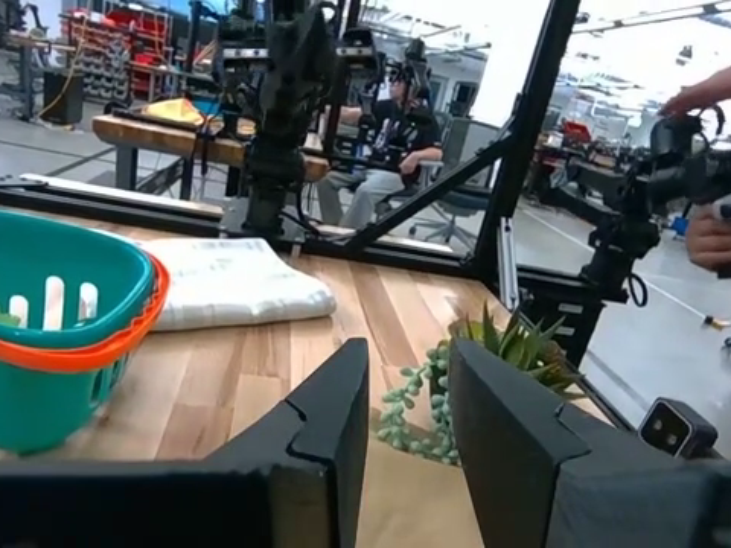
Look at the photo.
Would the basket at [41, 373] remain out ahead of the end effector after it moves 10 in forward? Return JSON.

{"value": false}

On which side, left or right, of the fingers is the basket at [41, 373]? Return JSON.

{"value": "left"}

